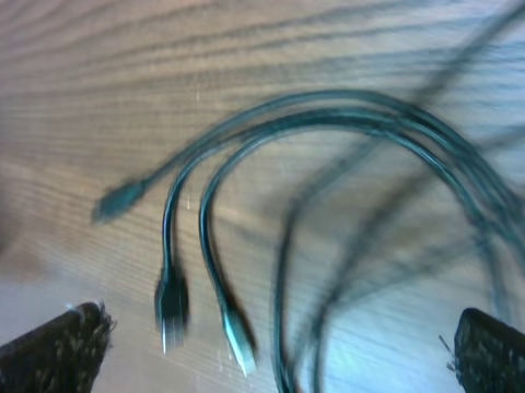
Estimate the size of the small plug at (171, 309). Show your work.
Actual span ≈ 4.3 cm
Edge pixels: (169, 270), (174, 346)
Span in the image = √((174 - 169)² + (346 - 270)²) = 76 px
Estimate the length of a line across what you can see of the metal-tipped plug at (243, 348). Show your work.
Actual span ≈ 3.3 cm
Edge pixels: (229, 310), (252, 371)
Span in the image = √((252 - 229)² + (371 - 310)²) = 65 px
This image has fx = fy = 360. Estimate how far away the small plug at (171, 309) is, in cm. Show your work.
Distance from the camera = focal length · actual span / span in the image = 360 · 4.3 / 76 = 20.4 cm
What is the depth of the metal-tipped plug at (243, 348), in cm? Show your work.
Distance from the camera = focal length · actual span / span in the image = 360 · 3.3 / 65 = 18.3 cm
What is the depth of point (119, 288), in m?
0.20
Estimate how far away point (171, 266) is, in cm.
18.6
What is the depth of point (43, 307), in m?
0.23
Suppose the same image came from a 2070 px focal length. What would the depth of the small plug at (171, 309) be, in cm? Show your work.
Distance from the camera = focal length · actual span / span in the image = 2070 · 4.3 / 76 = 117.1 cm
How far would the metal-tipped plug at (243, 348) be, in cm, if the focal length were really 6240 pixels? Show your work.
Distance from the camera = focal length · actual span / span in the image = 6240 · 3.3 / 65 = 316.8 cm
